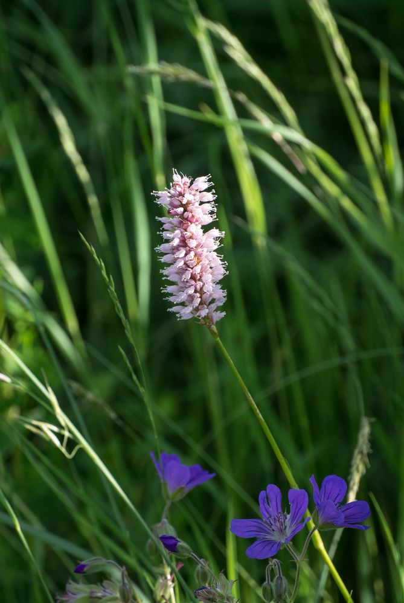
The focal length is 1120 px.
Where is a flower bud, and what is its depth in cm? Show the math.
Pixel: (92, 565)
Edge pixels: (74, 569), (109, 562)
Size in pixels = √((109 − 74)² + (569 − 562)²) = 36 px
Actual size ≈ 1.4 cm
Distance = focal length × actual size ÷ size in pixels = 1120 × 1.4 ÷ 36 = 43.6 cm
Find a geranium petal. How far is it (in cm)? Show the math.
Pixel: (296, 506)
Edge pixels: (291, 531), (299, 490)
Size in pixels = √((299 − 291)² + (531 − 490)²) = 42 px
Actual size ≈ 1.6 cm
Distance = focal length × actual size ÷ size in pixels = 1120 × 1.6 ÷ 42 = 42.7 cm
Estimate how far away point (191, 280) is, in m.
0.424
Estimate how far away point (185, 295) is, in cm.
42.0
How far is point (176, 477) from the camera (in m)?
0.499
